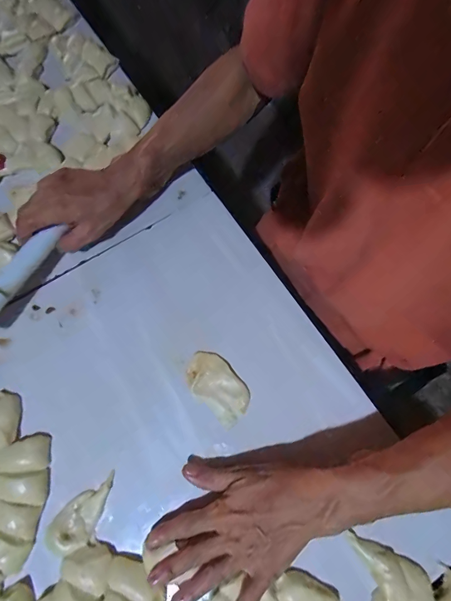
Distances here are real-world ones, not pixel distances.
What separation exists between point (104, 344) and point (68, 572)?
229 millimetres

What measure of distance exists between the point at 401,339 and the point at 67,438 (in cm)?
37.2

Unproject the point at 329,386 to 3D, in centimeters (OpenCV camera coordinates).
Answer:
(13.5, 11.1, 43.2)

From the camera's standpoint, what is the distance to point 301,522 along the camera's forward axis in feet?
0.95

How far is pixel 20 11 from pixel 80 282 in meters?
0.52

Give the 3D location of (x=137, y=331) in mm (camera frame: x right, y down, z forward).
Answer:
(-114, 40, 432)

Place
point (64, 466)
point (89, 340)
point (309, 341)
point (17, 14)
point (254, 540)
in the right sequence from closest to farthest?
1. point (254, 540)
2. point (64, 466)
3. point (89, 340)
4. point (309, 341)
5. point (17, 14)

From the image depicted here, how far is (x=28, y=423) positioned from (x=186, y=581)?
23.1 cm

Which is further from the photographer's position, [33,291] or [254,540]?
[33,291]

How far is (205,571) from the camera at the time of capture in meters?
0.31

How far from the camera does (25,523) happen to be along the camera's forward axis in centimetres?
33.8

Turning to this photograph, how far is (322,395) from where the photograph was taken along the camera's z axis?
1.410ft

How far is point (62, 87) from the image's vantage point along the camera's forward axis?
1.693 feet

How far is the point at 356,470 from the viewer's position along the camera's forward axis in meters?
0.29

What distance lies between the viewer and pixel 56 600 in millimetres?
317

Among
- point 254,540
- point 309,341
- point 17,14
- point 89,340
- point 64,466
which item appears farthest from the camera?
point 17,14

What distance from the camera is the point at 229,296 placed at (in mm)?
468

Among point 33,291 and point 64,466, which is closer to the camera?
point 64,466

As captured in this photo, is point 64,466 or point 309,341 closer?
point 64,466

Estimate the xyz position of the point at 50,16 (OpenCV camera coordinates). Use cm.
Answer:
(-30.0, -48.8, 57.5)

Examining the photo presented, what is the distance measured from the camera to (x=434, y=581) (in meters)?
0.32

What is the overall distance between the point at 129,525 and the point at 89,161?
1.503ft

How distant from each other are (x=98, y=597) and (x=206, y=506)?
0.420 ft
